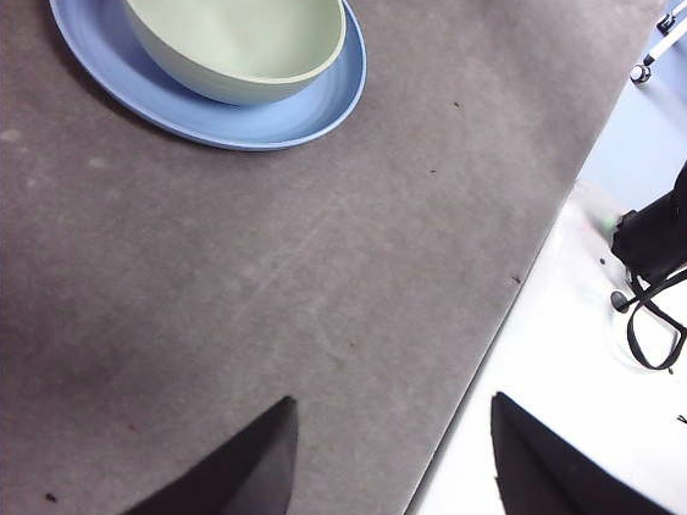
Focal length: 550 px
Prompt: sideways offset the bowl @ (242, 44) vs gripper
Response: Left by 111 millimetres

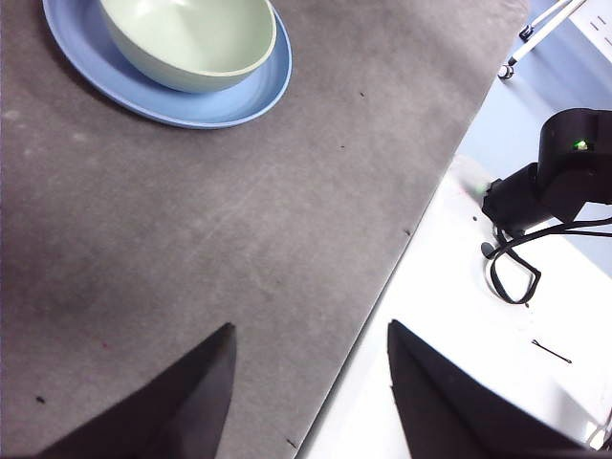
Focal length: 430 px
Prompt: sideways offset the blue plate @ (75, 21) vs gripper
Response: Left by 187 millimetres

